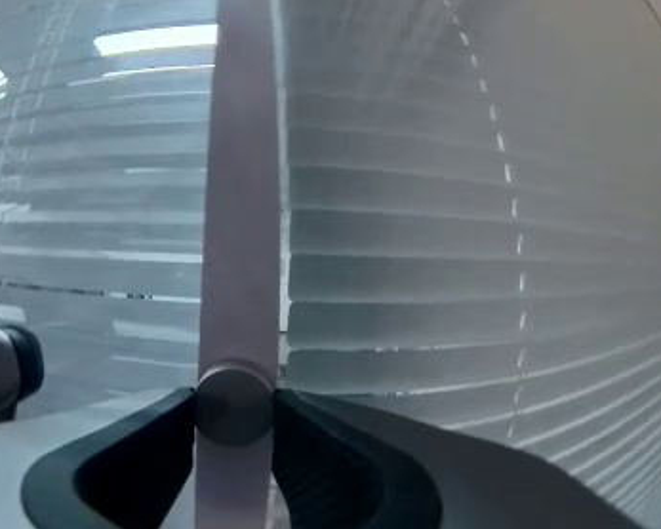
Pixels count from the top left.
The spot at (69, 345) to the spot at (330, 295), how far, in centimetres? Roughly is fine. 18 cm
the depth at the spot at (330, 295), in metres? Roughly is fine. 0.17 m
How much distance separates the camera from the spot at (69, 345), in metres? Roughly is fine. 0.14 m
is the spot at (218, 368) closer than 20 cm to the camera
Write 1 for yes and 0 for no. 1
